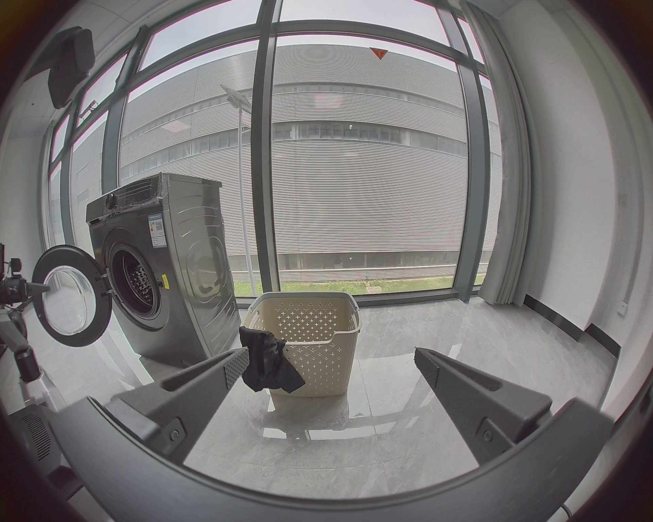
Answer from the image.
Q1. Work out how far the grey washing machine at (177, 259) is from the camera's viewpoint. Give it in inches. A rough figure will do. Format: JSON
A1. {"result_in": 19}

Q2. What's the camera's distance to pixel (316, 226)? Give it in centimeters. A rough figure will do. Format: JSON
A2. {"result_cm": 109}

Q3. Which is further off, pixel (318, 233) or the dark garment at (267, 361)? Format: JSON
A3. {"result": "pixel (318, 233)"}

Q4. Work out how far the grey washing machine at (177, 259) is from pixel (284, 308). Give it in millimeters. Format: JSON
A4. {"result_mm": 454}

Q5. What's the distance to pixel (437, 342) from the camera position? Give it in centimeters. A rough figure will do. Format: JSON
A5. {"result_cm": 83}

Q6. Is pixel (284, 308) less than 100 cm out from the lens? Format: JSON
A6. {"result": true}

